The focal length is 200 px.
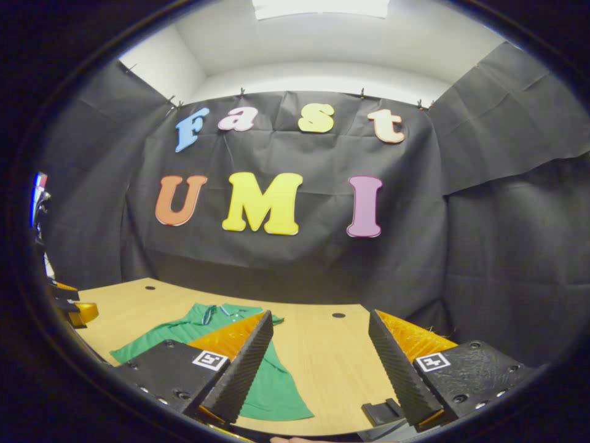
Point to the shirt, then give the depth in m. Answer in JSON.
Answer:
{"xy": [187, 335], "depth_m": 0.405}

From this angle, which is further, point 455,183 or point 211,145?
point 211,145

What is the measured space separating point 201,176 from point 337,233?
0.77 metres

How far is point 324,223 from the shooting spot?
0.82 metres

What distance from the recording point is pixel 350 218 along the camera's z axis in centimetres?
80.4

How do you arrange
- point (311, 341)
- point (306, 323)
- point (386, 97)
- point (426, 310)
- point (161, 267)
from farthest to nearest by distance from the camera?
point (386, 97) > point (161, 267) > point (426, 310) > point (306, 323) > point (311, 341)

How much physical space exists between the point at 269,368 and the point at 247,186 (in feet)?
2.68

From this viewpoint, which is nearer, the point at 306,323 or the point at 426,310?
the point at 306,323

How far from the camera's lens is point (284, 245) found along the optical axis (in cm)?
82.8

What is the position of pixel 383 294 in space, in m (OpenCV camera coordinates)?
(0.390, 0.374, 0.765)

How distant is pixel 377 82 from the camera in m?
1.01

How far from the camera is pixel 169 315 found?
495 mm

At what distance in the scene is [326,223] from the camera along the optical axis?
2.688ft

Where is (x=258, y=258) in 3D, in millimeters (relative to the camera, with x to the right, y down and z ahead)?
(-159, 175, 822)

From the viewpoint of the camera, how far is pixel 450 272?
24.69 inches

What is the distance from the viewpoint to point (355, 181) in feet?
2.65

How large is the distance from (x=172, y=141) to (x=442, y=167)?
1613 mm

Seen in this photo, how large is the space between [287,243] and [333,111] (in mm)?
886
